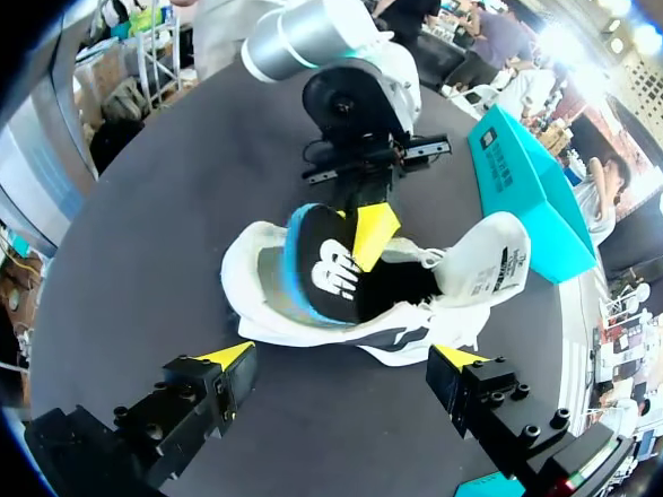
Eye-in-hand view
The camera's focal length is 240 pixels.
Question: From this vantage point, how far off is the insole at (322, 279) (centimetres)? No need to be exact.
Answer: Its depth is about 12 centimetres.

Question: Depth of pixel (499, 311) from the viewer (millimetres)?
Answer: Roughly 303 millimetres.

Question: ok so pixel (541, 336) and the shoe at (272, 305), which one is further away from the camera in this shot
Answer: Looks like pixel (541, 336).

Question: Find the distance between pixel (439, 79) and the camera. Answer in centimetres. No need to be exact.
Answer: Maybe 129 centimetres.

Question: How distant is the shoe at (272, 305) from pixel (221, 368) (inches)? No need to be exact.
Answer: About 3 inches apart.

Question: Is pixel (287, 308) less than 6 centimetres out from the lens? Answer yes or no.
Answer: no

